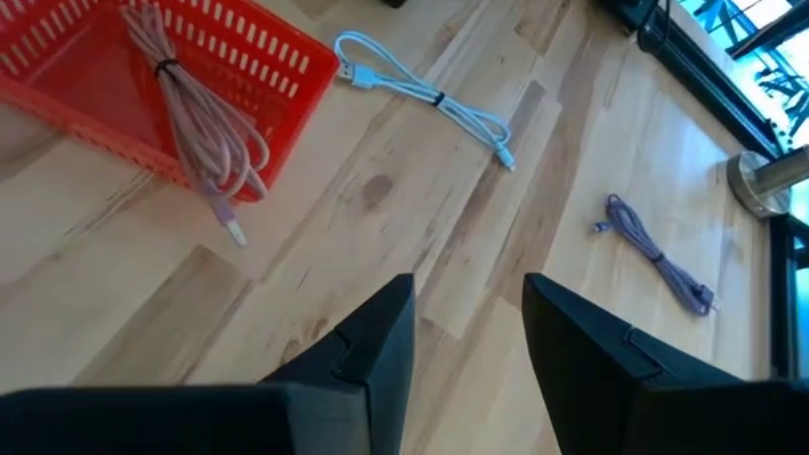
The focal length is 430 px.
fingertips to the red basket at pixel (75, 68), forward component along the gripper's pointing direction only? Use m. 0.162 m
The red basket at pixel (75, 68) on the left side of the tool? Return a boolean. true
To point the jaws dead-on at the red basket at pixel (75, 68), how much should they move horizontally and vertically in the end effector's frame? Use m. 0.215 m left; 0.050 m up
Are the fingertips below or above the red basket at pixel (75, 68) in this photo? below
